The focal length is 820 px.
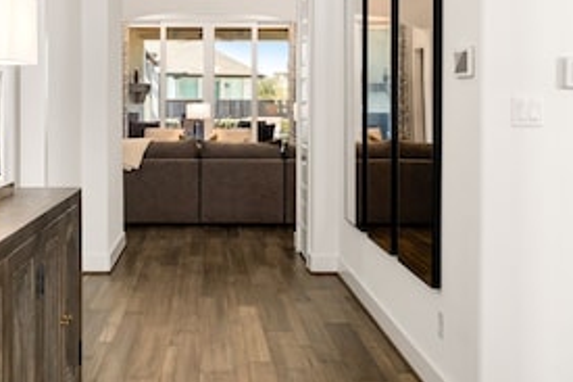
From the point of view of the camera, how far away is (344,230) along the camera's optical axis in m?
5.87

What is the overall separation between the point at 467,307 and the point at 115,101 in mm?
3907

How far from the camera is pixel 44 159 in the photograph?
4524 mm

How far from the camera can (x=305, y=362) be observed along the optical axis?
4.06m

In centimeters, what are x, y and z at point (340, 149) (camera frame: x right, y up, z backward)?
(38, 31, -599)

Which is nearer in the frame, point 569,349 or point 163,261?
point 569,349

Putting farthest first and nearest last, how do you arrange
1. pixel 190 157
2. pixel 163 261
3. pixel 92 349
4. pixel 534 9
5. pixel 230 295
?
1. pixel 190 157
2. pixel 163 261
3. pixel 230 295
4. pixel 92 349
5. pixel 534 9

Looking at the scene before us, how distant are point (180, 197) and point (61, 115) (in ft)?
9.77

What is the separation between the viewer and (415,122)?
3.86m

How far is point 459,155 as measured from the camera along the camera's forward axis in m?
3.30

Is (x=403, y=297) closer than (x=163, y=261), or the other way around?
(x=403, y=297)

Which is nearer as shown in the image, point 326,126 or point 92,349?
point 92,349

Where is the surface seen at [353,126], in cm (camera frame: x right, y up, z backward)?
(43, 44, -552)

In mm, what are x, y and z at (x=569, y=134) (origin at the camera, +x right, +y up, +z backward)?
(1013, 210, -3070)

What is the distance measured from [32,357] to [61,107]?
9.96 feet

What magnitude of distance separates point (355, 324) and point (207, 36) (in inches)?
347

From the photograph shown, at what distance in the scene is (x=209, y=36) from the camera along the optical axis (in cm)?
1281

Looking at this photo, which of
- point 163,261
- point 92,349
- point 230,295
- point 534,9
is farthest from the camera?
point 163,261

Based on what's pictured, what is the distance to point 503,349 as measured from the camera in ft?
10.2

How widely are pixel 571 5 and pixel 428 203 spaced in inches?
41.8

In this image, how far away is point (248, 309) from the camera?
4976 millimetres

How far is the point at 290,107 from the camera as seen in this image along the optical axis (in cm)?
1281

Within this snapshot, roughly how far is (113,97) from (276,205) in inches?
90.7
